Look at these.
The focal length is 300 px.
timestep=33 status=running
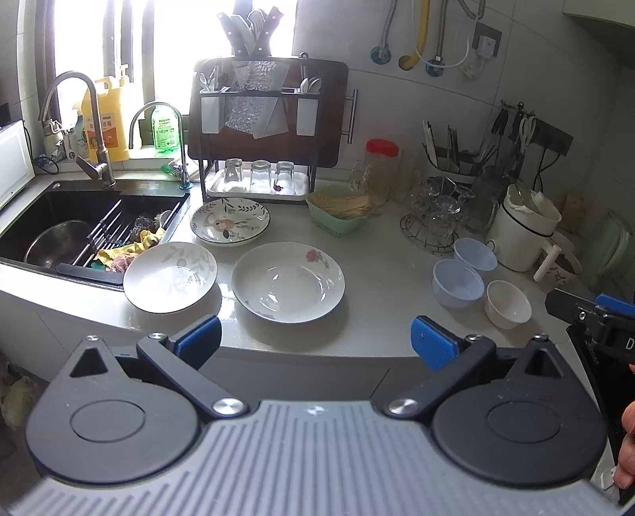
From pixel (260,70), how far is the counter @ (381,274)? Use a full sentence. A straight line from pixel (260,70) to the counter @ (381,274) would be 516 mm long.
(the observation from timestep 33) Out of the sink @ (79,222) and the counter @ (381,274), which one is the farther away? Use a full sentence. Comparing the counter @ (381,274) and the sink @ (79,222), the more distant object is the sink.
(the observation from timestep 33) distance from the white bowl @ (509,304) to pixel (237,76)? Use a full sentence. The estimated distance from pixel (237,76) to the white bowl @ (509,304) is 794 mm.
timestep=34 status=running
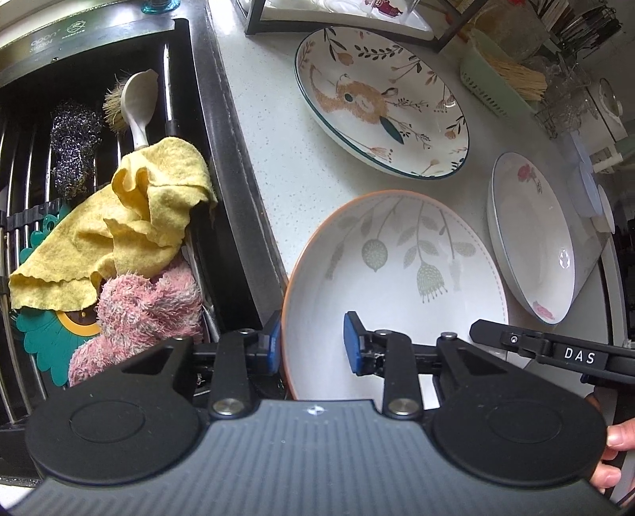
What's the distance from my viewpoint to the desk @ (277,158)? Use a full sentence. The range from the camera to the desk @ (277,158) is 211 mm.
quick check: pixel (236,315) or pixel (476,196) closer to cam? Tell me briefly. Depth-wise, of pixel (236,315) and pixel (476,196), the nearer is pixel (236,315).
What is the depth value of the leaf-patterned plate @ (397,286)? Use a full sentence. The distance between the lens and the leaf-patterned plate @ (397,286) is 205 mm.
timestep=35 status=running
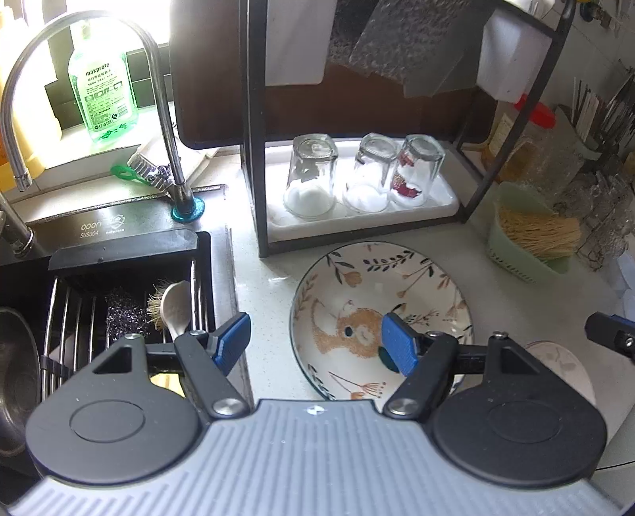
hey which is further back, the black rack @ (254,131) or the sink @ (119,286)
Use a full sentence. In terms of distance to the camera, between the black rack @ (254,131) and the sink @ (119,286) the larger belongs to the sink.
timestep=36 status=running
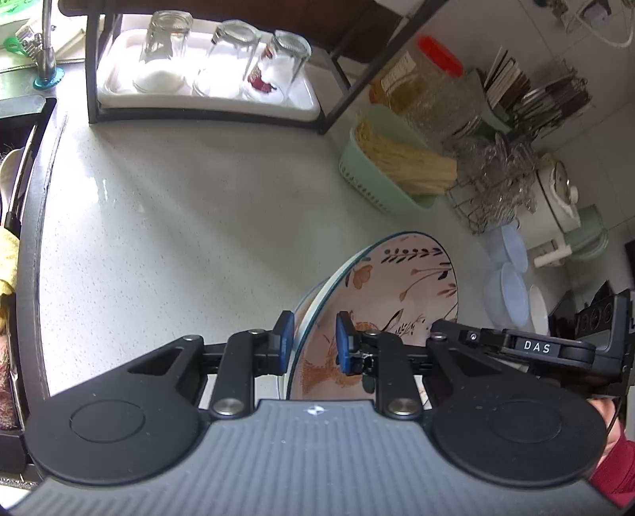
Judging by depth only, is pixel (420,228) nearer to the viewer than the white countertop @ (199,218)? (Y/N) N.
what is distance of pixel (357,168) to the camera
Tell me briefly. Pixel (357,168) has a depth from the camera of 326 mm.
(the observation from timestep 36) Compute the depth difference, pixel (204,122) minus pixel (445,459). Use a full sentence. Compared with pixel (445,459), pixel (204,122) is farther from the lens by 249 mm.
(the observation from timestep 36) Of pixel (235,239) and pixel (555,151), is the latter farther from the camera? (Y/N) Y.
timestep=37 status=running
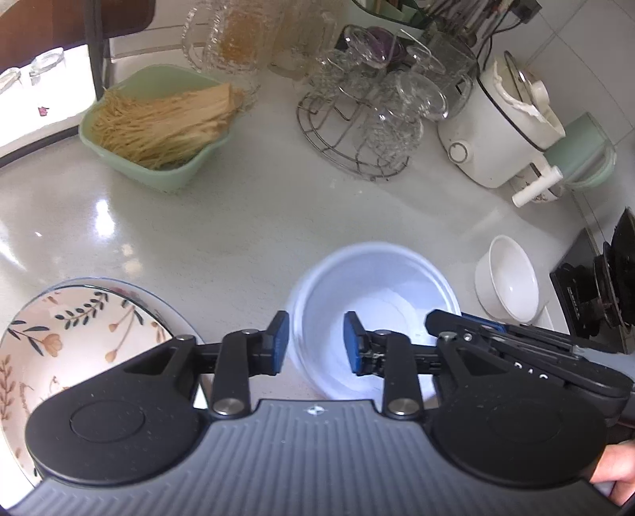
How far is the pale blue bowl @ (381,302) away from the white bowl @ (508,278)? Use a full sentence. Taking depth into account, the pale blue bowl @ (381,302) and the white bowl @ (508,278) are 282 mm apart.
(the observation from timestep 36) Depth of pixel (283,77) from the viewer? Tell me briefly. The camera sees pixel (283,77) at a depth of 319 mm.
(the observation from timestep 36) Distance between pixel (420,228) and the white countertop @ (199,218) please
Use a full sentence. Measured point to point, pixel (420,228) and the white countertop @ (199,218) are 303 mm apart.
